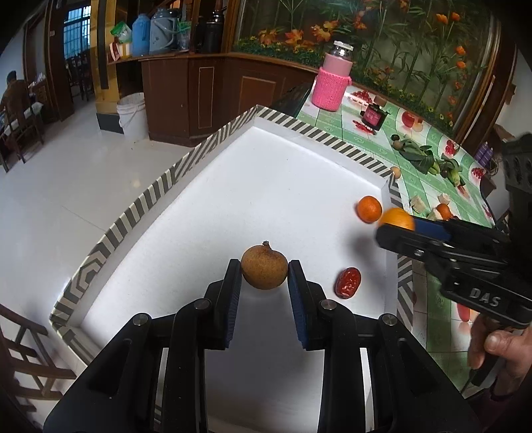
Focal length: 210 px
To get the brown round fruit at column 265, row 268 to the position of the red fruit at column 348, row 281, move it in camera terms 0.07 m to the right, 0.02 m down and 0.04 m forward.
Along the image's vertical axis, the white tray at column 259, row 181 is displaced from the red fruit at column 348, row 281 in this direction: up.
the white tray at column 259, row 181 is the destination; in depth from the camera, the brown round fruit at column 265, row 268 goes farther
